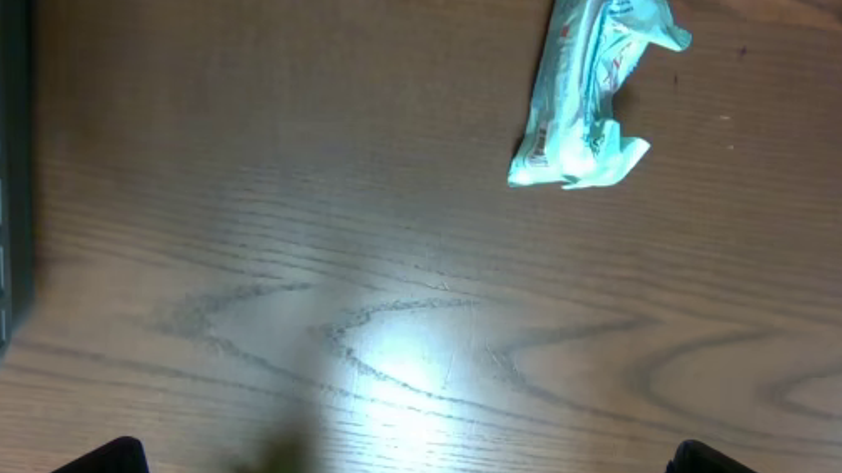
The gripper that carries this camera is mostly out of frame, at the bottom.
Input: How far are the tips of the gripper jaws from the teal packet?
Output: The separation between the fingertips and the teal packet measures 23.6 cm.
